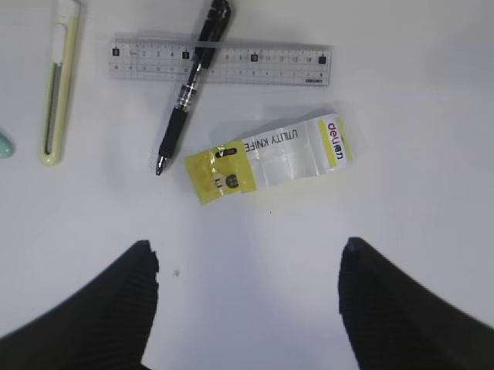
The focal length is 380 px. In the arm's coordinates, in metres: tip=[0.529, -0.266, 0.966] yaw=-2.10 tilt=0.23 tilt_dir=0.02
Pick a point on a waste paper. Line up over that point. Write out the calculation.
Waste paper: pixel (266, 157)
Where the gripper would land: (266, 158)
Error right in the picture ≈ 0.000 m
Error up in the picture ≈ 0.000 m
Picture right, in the arm's axes = (cos(yaw), sin(yaw)) = (cos(-2.10), sin(-2.10)) = (-0.505, -0.863)
Picture up, in the arm's axes = (-sin(yaw), cos(yaw)) = (0.863, -0.505)
Move = error right * picture right + error up * picture up = 0.000 * (-0.505, -0.863) + 0.000 * (0.863, -0.505) = (0.000, 0.000) m
Goal = tip + move = (0.529, -0.266) + (0.000, 0.000) = (0.529, -0.266) m
Length of the move = sqrt(0.000^2 + 0.000^2) = 0.000 m
Lined up before moving (within 0.02 m)? 0.000 < 0.02, so yes
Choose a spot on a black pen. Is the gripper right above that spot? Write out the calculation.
Black pen: pixel (192, 85)
Where the gripper would land: (266, 158)
Error right in the picture ≈ -0.057 m
Error up in the picture ≈ 0.049 m
Picture right, in the arm's axes = (cos(yaw), sin(yaw)) = (cos(-2.10), sin(-2.10)) = (-0.505, -0.863)
Picture up, in the arm's axes = (-sin(yaw), cos(yaw)) = (0.863, -0.505)
Move = error right * picture right + error up * picture up = -0.057 * (-0.505, -0.863) + 0.049 * (0.863, -0.505) = (0.071, 0.024) m
Goal = tip + move = (0.529, -0.266) + (0.071, 0.024) = (0.600, -0.242) m
Length of the move = sqrt(0.071^2 + 0.024^2) = 0.075 m
Lined up (within 0.02 m)? 0.075 >= 0.02, so no
